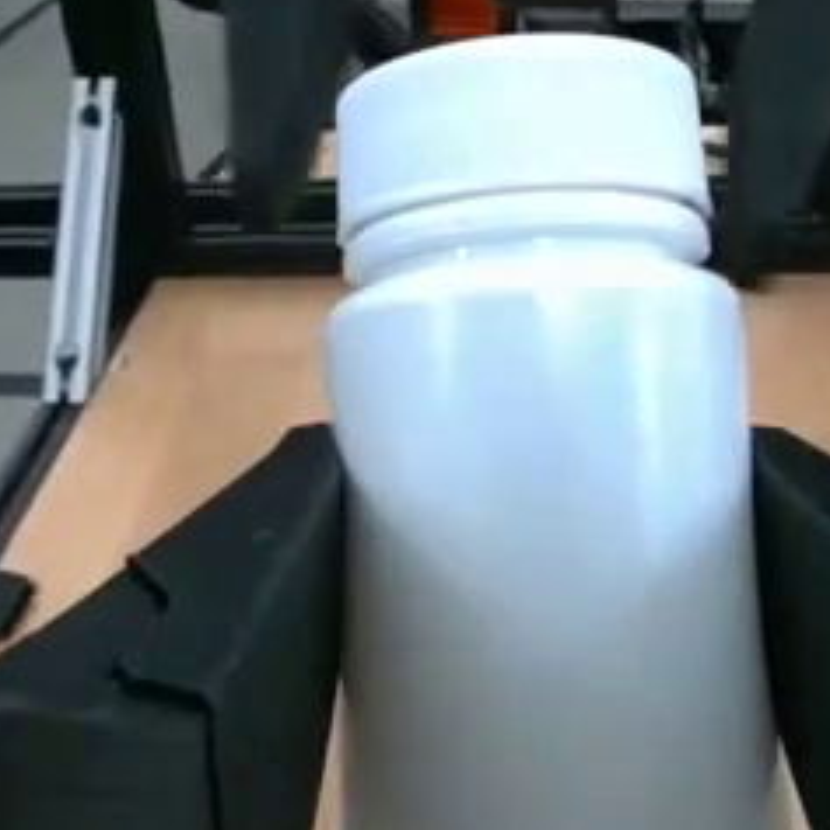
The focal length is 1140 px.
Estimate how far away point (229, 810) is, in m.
0.065
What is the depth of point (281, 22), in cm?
12.0
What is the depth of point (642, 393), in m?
0.093
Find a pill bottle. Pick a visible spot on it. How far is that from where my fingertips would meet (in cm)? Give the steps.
Where the fingertips would meet: at (533, 471), depth ≈ 10.9 cm
Pill bottle: at (534, 450), depth ≈ 9.1 cm
Ahead = object depth - fingertip depth = 9.1 - 10.9 = -1.8 cm
Right of the fingertips ≈ -0.2 cm
Down from the fingertips ≈ -0.5 cm
Straight-line distance = √(ahead² + right² + down²) = √((-1.8)² + (-0.2)² + (-0.5)²) = 1.9 cm
